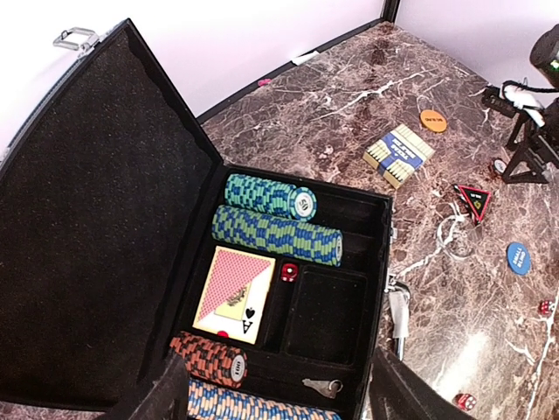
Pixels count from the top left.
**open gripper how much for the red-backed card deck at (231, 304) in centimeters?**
roughly 6.4 centimetres

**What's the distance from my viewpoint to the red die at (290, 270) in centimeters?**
roughly 31.1 centimetres

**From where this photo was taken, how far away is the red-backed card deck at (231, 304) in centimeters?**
roughly 29.0 centimetres

